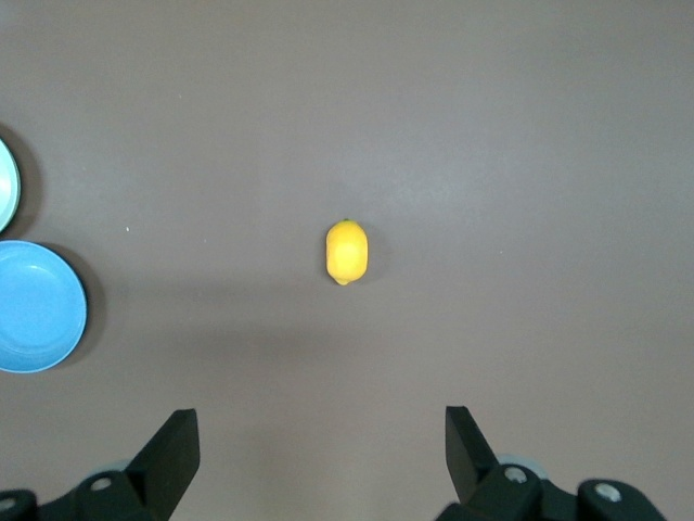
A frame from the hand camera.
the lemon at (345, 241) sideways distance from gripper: Right by 1 centimetre.
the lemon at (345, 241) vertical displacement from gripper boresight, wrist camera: Up by 4 centimetres.
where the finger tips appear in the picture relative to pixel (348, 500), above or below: Above.
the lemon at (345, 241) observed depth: 56 centimetres.
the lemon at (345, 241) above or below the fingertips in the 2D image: Above.
